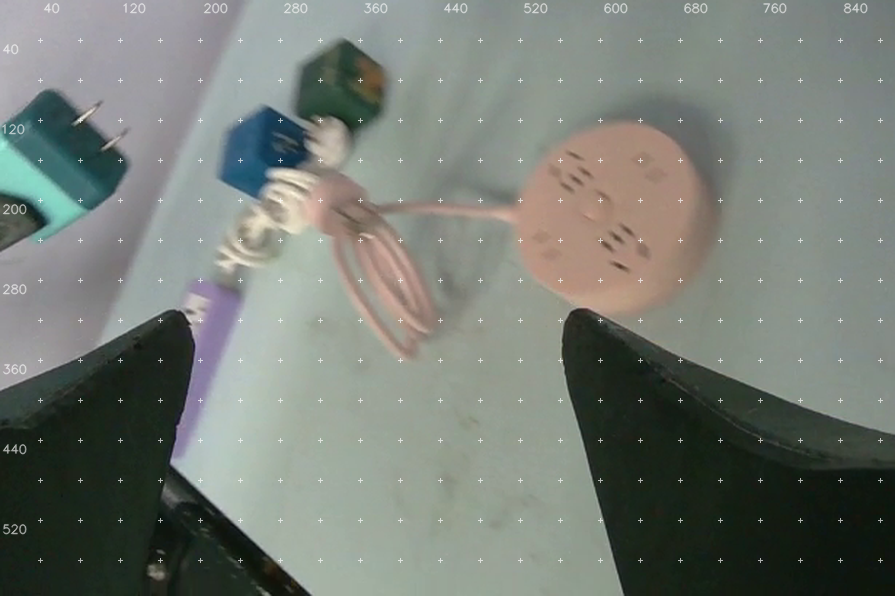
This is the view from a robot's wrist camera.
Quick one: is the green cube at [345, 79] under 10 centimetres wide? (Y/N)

Y

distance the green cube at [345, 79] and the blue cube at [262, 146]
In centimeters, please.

9.7 centimetres

